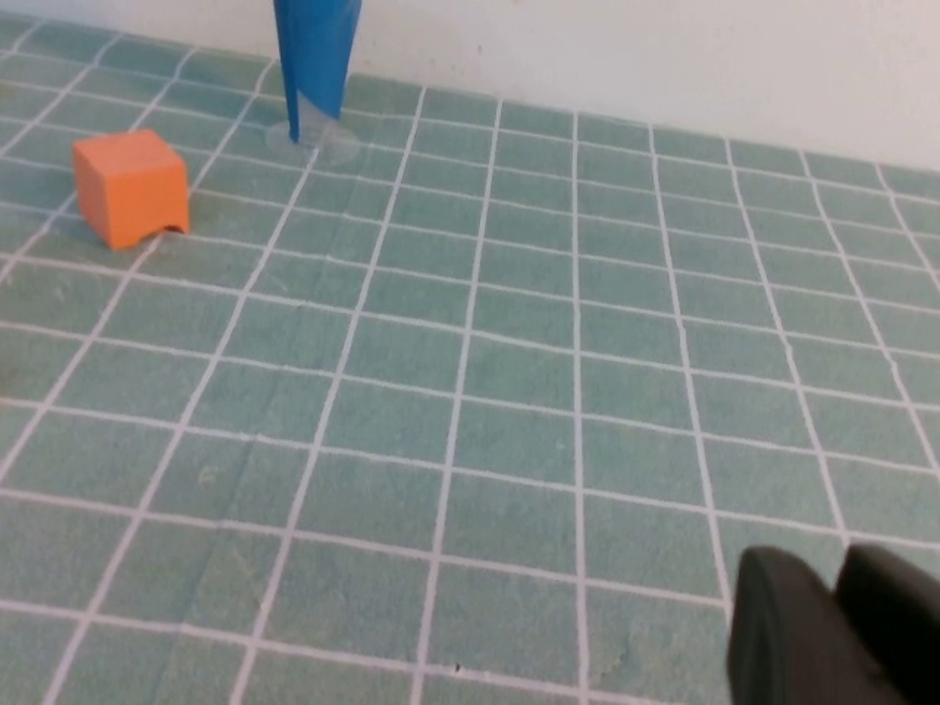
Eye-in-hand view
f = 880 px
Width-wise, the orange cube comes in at 41 mm.
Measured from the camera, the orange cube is 325 mm away.
